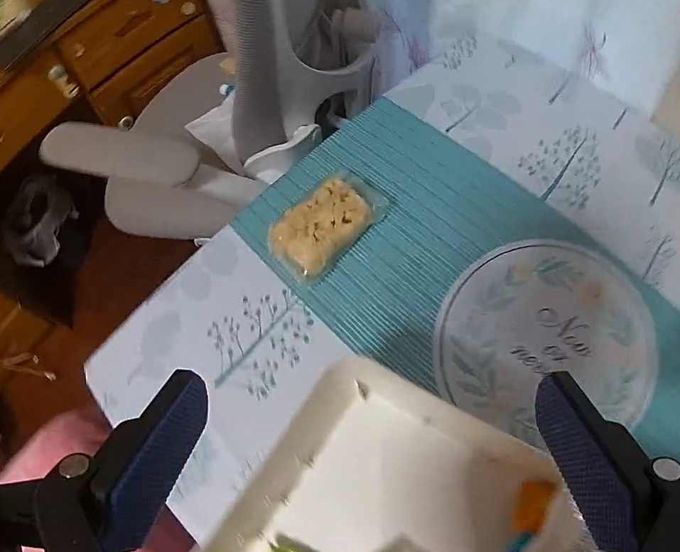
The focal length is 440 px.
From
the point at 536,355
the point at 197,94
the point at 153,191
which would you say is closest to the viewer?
the point at 536,355

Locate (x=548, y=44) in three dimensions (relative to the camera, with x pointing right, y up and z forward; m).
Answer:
(0.273, 0.306, 0.474)

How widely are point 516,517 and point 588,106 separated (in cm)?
45.7

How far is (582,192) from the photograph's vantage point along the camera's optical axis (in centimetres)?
39.2

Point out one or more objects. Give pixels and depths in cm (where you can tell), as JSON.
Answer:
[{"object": "white bin", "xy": [342, 401]}, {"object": "wooden desk", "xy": [15, 117], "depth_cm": 68.9}, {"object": "table", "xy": [583, 160], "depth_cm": 40.9}, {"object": "round printed emblem", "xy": [548, 337], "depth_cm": 33.8}, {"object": "grey office chair", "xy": [299, 60]}]

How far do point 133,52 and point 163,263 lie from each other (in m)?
0.624

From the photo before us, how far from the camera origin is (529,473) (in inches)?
11.17

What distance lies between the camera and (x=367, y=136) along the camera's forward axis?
1.501ft

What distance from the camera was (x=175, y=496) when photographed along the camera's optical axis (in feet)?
1.067

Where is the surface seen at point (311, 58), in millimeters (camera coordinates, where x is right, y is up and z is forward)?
(-43, 305, 563)

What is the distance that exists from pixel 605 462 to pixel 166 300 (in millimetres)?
402

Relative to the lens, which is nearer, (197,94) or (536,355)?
(536,355)

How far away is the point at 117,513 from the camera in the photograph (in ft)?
0.215

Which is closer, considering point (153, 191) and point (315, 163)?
point (315, 163)

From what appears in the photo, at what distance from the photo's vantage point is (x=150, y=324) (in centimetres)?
39.7

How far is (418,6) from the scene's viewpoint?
64.4 cm

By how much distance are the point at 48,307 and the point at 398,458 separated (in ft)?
3.982

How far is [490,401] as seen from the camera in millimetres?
324
